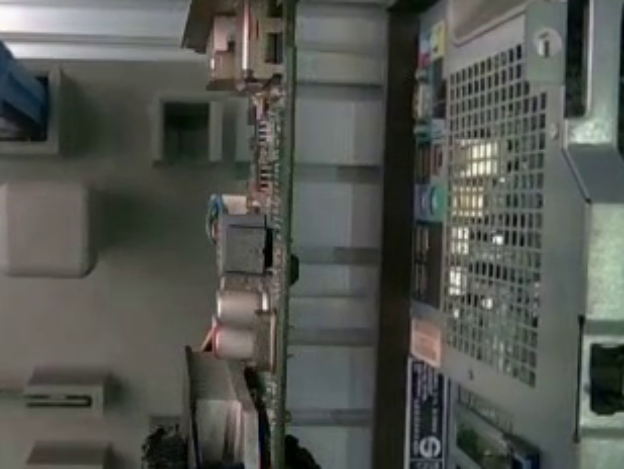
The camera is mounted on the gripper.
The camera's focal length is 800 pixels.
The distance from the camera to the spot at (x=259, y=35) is 5.3 inches.
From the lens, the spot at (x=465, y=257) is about 12.7 inches away.
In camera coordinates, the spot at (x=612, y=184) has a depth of 9.4 inches.
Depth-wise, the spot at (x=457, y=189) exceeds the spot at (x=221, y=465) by 8.0 inches.
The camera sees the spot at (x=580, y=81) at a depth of 9.9 inches.
